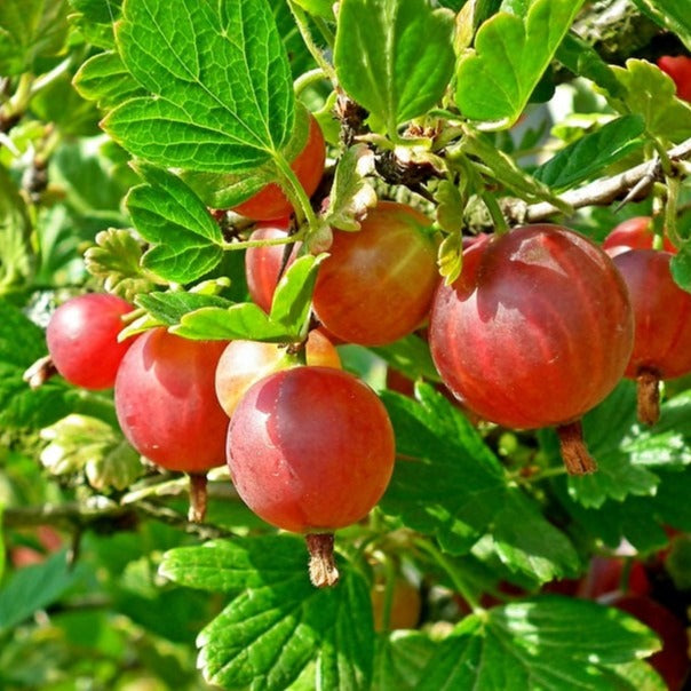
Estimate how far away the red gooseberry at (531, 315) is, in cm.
20.7
